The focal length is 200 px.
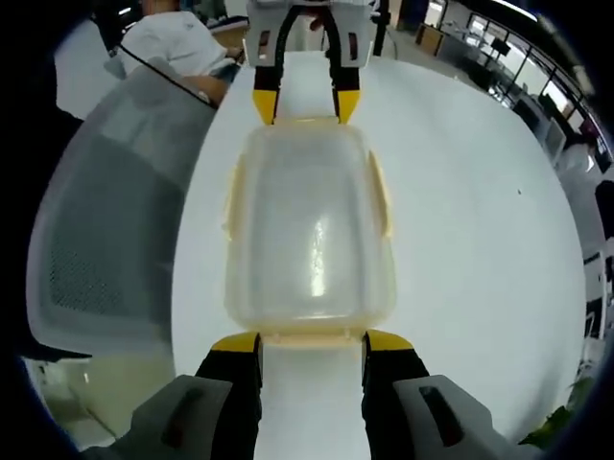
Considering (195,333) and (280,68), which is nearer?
(280,68)

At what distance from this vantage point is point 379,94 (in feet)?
1.020

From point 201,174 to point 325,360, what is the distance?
0.270m

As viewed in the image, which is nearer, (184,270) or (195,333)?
(195,333)

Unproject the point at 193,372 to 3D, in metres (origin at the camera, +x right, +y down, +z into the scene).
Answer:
(-0.128, 0.150, 0.158)

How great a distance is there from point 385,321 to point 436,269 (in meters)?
0.084

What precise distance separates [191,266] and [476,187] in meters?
0.417

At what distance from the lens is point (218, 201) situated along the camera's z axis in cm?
22.6

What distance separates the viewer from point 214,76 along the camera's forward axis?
1.590ft

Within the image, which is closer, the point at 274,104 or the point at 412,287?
the point at 274,104

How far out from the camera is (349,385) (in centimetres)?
15.8

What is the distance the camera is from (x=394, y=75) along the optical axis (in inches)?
14.07

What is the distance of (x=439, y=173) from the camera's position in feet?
0.796

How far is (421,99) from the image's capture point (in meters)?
0.319

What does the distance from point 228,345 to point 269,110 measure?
0.186m

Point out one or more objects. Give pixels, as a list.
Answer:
- container [309,225]

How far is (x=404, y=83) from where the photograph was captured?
13.42 inches

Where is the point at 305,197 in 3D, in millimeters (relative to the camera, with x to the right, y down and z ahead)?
(-4, -35, 185)
